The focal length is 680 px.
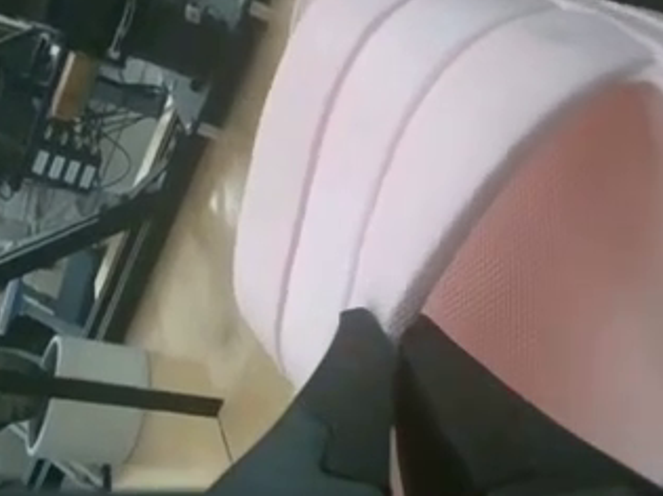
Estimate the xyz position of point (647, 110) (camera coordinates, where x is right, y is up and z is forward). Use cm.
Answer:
(4.8, 2.1, 10.4)

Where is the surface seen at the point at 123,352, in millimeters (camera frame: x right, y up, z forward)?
(-173, -86, 569)

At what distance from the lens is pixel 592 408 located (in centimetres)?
12.2

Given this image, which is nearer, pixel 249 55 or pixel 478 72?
pixel 478 72

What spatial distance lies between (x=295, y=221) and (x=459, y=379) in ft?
0.19

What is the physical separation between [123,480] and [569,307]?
1.663 feet

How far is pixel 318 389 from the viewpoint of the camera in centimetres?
7.3

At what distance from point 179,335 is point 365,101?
0.44 meters

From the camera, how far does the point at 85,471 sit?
0.59 m

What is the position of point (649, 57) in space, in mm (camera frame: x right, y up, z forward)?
(47, 28, 100)

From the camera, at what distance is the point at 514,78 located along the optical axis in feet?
0.32

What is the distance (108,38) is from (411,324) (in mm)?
498

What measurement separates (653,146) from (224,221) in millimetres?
420

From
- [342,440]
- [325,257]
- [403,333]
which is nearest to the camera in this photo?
[342,440]

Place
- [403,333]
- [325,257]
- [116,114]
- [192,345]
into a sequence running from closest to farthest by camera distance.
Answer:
[403,333] < [325,257] < [192,345] < [116,114]

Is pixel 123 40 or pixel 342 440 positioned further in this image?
pixel 123 40

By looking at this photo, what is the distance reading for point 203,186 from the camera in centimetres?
56.1

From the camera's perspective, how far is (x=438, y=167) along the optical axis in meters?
0.10

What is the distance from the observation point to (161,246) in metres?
0.61

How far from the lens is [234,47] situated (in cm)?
54.0

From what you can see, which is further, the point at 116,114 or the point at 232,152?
the point at 116,114

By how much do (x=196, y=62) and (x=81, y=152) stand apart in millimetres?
1479

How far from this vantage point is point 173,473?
0.47 metres
